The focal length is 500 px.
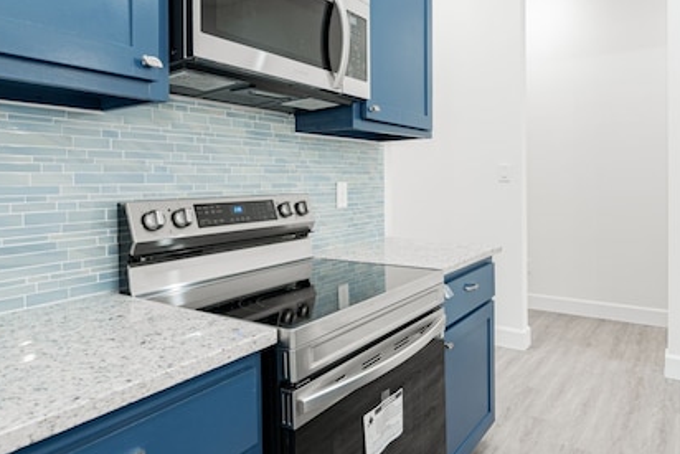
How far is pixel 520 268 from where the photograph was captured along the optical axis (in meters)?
3.26

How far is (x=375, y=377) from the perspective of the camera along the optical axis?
1.25 meters

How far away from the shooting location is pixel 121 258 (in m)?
1.37

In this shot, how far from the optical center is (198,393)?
2.92 ft

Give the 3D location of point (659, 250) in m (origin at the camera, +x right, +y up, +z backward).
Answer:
(2.45, -0.17, -3.67)

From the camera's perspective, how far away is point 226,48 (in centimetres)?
120

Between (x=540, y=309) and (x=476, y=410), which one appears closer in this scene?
(x=476, y=410)

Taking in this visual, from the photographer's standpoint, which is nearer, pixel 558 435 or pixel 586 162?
pixel 558 435

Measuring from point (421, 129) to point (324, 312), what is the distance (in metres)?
1.33

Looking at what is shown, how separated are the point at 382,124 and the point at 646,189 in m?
2.77

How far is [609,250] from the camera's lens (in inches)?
153

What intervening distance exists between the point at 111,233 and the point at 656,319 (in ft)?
12.9

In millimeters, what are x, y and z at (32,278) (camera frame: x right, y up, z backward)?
(-707, -112, -1216)

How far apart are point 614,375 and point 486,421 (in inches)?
49.5

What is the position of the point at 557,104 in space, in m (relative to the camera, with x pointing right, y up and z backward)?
(1.83, 1.03, -3.99)

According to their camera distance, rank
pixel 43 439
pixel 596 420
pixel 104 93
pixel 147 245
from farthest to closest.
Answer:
pixel 596 420
pixel 147 245
pixel 104 93
pixel 43 439

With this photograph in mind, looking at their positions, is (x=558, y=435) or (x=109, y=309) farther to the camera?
(x=558, y=435)

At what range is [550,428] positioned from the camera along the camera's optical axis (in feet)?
7.61

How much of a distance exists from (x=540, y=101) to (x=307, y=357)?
3.74 metres

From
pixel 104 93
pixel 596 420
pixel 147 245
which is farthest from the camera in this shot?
pixel 596 420

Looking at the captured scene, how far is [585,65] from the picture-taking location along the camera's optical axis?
12.5 ft

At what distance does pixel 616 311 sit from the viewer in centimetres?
390

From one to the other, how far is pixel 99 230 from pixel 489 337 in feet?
5.03
